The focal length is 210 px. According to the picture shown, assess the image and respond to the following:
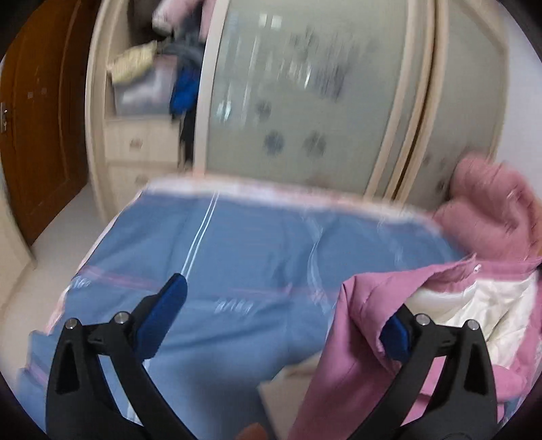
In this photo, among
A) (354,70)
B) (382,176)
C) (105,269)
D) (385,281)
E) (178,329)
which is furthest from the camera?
(382,176)

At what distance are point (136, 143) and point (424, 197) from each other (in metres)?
1.546

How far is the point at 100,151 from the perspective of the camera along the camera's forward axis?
0.741 metres

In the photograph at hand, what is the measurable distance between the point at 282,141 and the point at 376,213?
0.482 m

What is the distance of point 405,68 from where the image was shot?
0.608 meters

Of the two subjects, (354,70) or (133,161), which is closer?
(354,70)

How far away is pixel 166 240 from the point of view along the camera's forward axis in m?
0.447

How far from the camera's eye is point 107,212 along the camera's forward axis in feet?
2.977

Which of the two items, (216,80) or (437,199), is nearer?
(216,80)

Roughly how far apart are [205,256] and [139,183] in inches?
28.30

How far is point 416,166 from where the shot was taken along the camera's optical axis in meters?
0.855

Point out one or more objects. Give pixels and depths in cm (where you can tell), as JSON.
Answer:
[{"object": "brown door", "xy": [37, 135]}, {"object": "pink quilted jacket", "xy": [365, 324], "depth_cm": 8.5}]

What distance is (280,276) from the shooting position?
1.334 feet

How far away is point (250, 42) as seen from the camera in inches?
21.83

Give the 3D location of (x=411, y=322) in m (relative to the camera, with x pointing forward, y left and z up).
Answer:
(0.063, -0.058, -0.044)

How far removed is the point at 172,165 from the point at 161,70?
1.436 ft

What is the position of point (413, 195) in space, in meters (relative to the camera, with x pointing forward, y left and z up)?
(0.964, -0.788, 0.113)

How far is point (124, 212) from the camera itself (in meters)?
0.508
